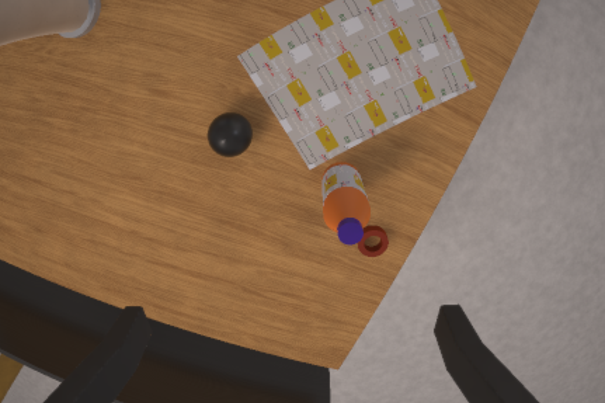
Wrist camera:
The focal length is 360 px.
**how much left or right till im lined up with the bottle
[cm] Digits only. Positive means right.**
4.3

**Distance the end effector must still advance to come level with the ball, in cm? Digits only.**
38.7

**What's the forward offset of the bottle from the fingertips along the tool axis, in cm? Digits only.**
31.2

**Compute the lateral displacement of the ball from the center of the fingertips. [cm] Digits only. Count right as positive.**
-10.8

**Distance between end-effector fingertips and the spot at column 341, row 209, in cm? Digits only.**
32.6

